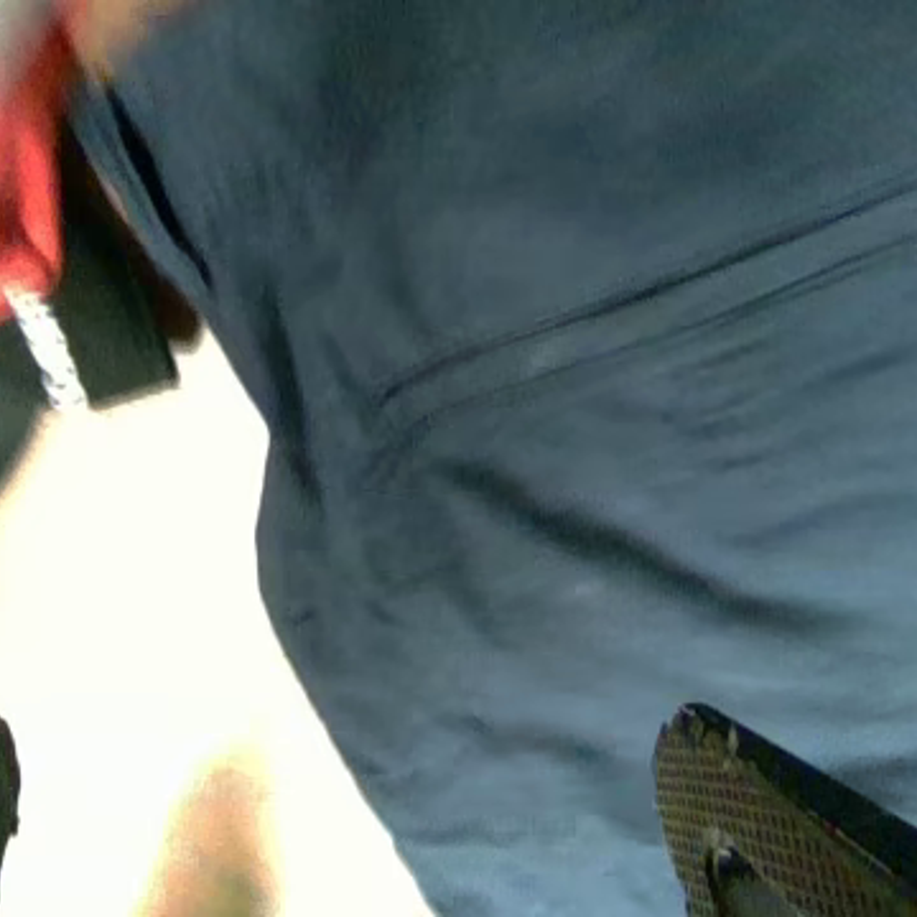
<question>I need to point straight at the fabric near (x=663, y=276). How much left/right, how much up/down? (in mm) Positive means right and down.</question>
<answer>[75, -27]</answer>
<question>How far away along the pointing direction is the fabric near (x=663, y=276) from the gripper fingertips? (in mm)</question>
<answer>116</answer>
